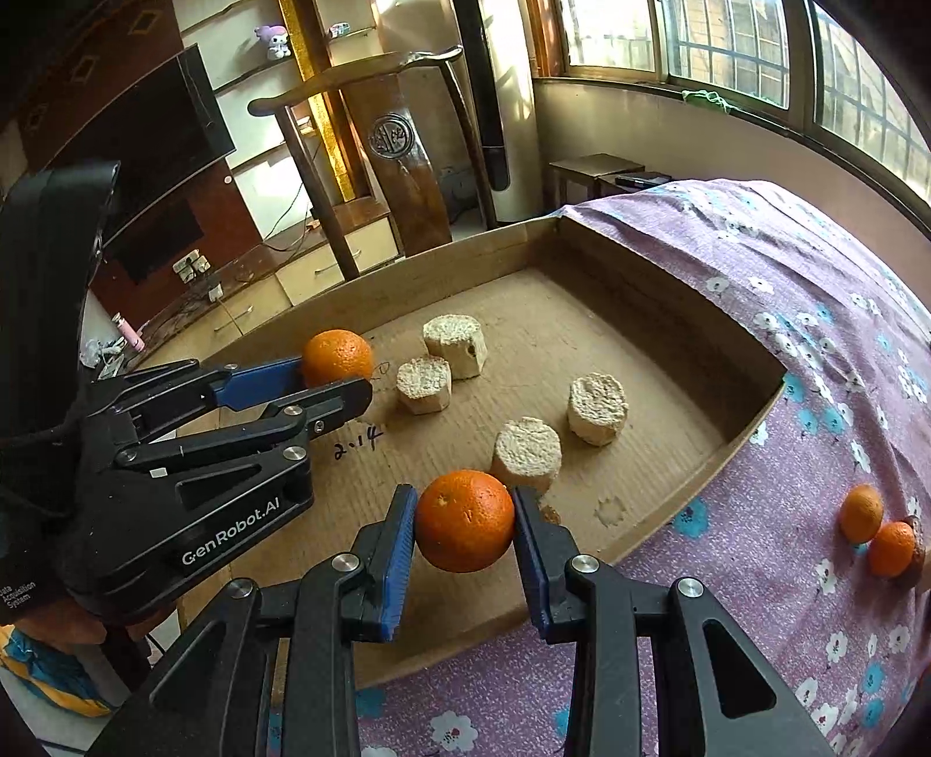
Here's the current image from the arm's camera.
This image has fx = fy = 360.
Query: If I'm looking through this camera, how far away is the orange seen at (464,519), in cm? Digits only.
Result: 10.1
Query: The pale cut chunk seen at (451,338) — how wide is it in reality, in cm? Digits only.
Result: 3.0
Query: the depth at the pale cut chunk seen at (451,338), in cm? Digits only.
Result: 18.2
